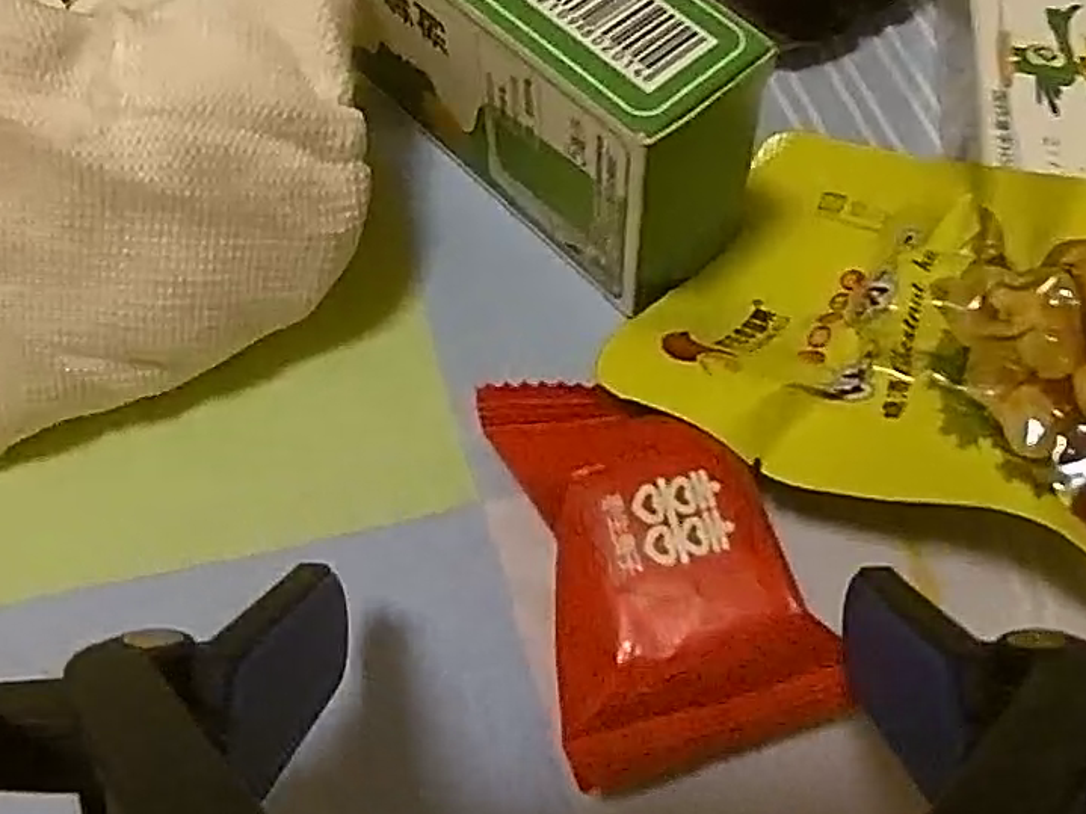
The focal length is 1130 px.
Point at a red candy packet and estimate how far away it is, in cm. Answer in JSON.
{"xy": [683, 579], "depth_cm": 16.7}
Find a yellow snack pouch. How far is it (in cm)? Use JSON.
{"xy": [993, 352], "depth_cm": 18.5}
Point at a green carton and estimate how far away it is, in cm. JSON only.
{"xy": [509, 20], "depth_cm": 17.8}
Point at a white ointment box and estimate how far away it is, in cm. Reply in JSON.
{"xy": [1045, 20], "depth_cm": 22.6}
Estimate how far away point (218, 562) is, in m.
0.188
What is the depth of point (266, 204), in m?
0.179
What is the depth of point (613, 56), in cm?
17.5
